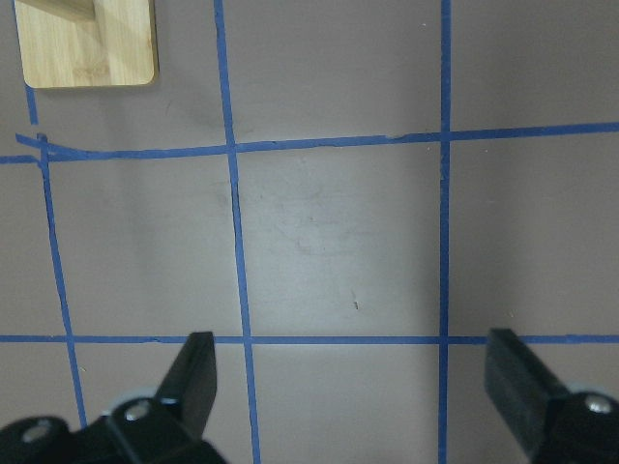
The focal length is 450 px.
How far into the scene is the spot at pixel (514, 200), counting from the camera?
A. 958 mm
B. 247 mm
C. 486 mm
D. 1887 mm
C
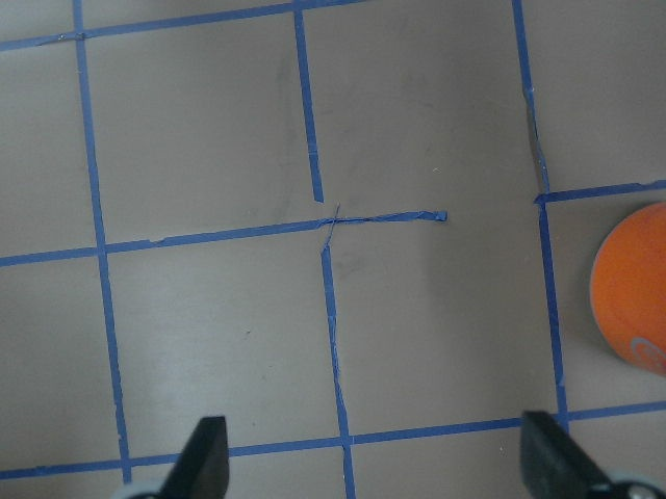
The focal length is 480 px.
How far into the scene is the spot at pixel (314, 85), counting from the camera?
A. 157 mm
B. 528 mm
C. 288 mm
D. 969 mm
B
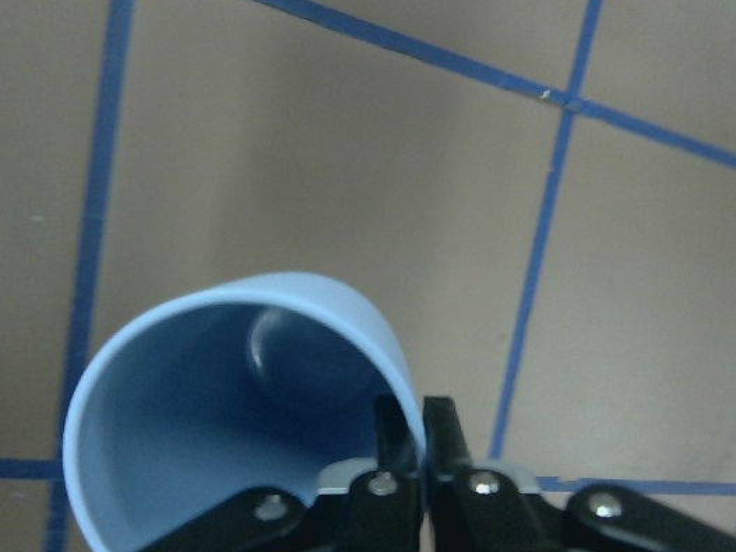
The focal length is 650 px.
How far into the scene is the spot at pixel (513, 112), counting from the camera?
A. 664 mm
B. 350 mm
B
